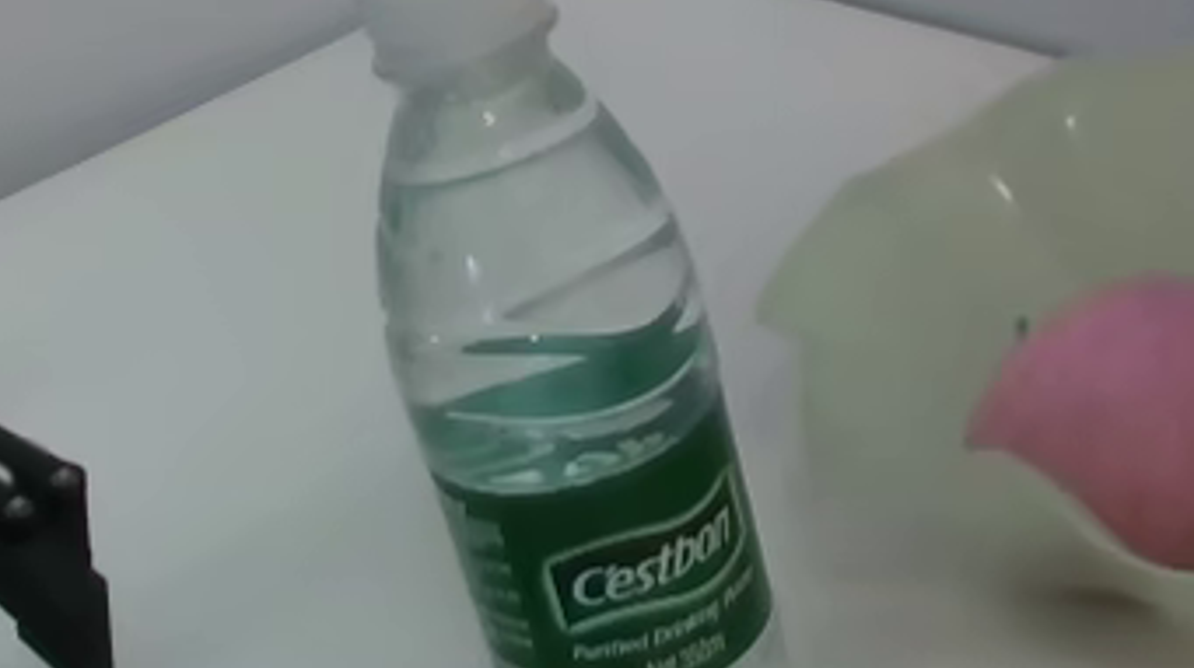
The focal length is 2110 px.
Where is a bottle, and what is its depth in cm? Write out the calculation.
Location: (540, 295)
Opposite edges: (404, 397), (706, 317)
Size in pixels = √((706 − 404)² + (397 − 317)²) = 312 px
Actual size ≈ 5.7 cm
Depth = focal length × actual size ÷ size in pixels = 2110 × 5.7 ÷ 312 = 38.5 cm
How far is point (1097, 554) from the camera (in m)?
0.391
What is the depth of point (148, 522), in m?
0.597
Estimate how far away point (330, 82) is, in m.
0.847
